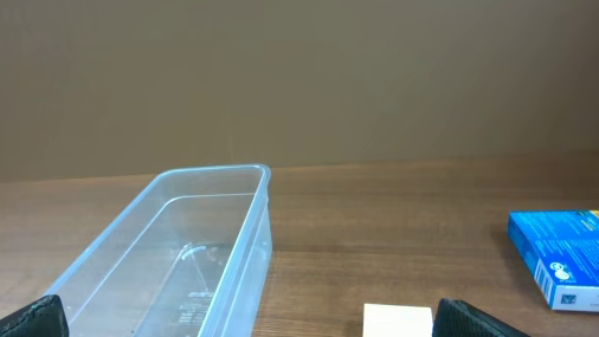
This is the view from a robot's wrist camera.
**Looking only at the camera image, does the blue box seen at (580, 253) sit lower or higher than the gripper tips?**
Higher

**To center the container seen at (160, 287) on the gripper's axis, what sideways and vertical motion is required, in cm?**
10.8 cm to the left and 20.7 cm down

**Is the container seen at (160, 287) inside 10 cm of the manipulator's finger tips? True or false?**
False

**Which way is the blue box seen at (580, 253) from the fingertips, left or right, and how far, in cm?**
26.9 cm to the right

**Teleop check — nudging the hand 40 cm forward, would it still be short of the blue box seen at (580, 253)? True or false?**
False

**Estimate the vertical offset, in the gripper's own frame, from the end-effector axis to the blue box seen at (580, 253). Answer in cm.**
12.3 cm down

